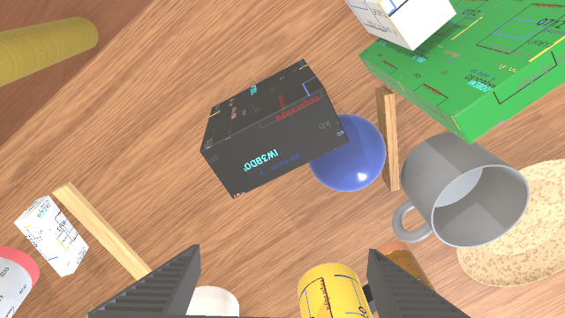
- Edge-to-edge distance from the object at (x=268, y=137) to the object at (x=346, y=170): 0.5 cm
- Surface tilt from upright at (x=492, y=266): 65 deg
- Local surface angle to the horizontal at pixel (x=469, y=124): 0 deg
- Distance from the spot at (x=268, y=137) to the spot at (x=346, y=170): 7.8 cm
